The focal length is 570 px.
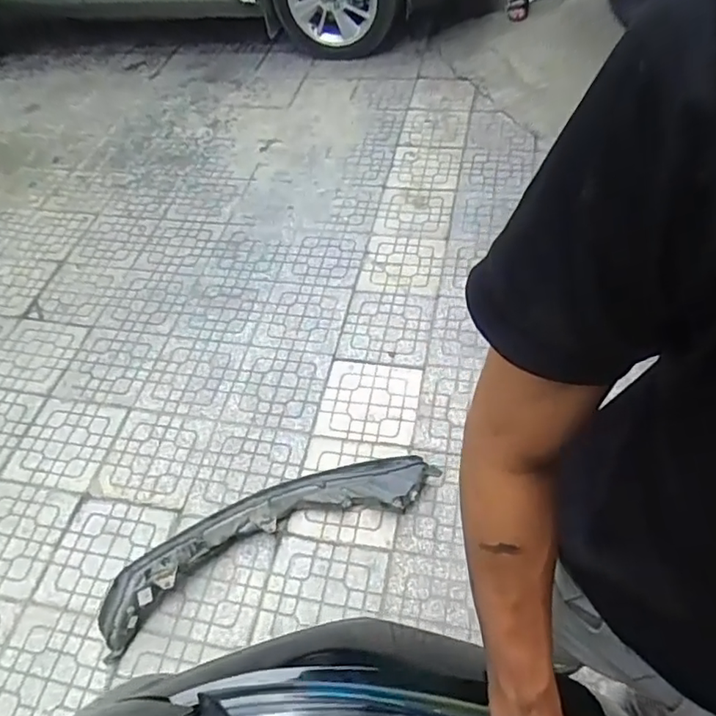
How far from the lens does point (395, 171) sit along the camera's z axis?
2337 millimetres

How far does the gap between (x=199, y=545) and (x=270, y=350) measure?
67.0 centimetres

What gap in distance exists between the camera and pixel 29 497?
159.5 centimetres

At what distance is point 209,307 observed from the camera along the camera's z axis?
6.504 feet

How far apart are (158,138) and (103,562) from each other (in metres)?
1.957

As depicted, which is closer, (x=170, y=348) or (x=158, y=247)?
(x=170, y=348)

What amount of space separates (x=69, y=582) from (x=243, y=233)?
4.298 feet

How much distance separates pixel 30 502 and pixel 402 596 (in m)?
1.052

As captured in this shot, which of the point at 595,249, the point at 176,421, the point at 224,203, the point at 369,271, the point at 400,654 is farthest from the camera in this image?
the point at 224,203

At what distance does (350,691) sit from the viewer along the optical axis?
21.82 inches

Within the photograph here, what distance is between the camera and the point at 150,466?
64.59 inches

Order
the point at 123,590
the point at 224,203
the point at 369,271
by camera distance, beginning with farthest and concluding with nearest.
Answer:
the point at 224,203 > the point at 369,271 > the point at 123,590

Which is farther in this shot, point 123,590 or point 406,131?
point 406,131

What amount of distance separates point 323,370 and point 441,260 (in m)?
0.604

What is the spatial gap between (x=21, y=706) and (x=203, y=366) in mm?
973

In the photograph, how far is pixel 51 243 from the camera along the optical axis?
2235 millimetres

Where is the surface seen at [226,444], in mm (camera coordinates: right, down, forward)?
(-384, 253, 1665)

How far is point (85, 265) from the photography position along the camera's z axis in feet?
7.056

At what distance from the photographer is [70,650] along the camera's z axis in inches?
53.23

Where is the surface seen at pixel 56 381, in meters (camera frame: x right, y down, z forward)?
(-0.972, 0.075, 1.844)

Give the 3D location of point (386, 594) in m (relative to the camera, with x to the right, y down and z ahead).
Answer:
(0.068, 0.571, 1.380)

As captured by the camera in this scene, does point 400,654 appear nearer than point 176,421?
Yes

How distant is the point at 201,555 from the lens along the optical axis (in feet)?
4.587
